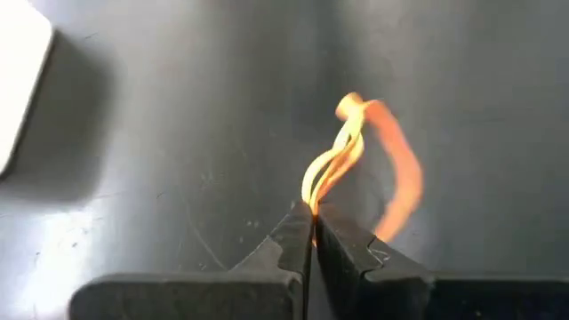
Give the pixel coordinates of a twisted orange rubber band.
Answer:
(356, 145)

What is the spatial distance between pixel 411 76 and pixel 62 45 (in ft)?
1.089

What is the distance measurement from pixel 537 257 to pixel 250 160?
17.8 centimetres

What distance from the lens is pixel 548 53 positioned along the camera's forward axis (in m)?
0.184

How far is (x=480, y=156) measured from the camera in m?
0.174

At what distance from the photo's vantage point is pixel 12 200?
243mm

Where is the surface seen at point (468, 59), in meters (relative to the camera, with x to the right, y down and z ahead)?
(0.124, -0.071, 0.194)

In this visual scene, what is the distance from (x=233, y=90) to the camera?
22.8 centimetres

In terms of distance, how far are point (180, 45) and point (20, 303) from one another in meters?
0.237

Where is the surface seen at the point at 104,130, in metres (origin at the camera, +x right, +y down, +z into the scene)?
(-0.156, -0.028, 0.245)

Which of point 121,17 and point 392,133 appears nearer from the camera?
point 392,133

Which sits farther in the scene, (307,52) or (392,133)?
(307,52)

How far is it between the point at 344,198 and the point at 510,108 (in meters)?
0.119

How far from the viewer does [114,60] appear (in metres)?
0.267

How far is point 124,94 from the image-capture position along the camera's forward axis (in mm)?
251

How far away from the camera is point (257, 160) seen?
20.6 centimetres

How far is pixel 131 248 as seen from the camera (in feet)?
0.677
